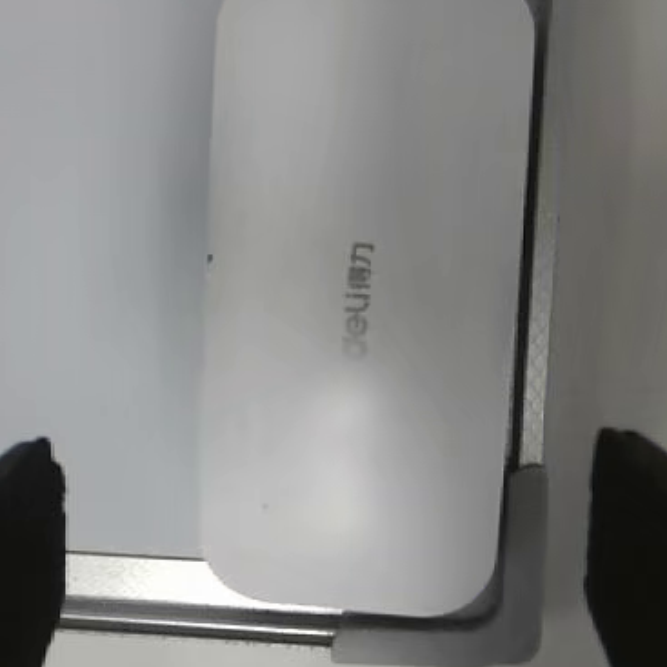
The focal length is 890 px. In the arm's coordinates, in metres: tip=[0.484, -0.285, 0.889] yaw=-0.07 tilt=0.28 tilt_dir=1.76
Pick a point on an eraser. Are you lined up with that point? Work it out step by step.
Eraser: at (364, 269)
Where the gripper would land: (337, 398)
Offset right in the image ≈ 0.005 m
Offset up in the image ≈ 0.025 m
Image right, in the arm's axes = (cos(yaw), sin(yaw)) = (cos(-0.07), sin(-0.07)) = (0.998, -0.070)
Image up, in the arm's axes = (-sin(yaw), cos(yaw)) = (0.070, 0.998)
Move = offset right · image right + offset up · image up = 0.005 · (0.998, -0.070) + 0.025 · (0.070, 0.998) = (0.007, 0.025) m
Goal = tip + move = (0.484, -0.285) + (0.007, 0.025) = (0.491, -0.260) m
Distance to move = √(0.007² + 0.025²) = 0.026 m
Lined up (within 0.02 m)? 0.026 ≥ 0.02, so no
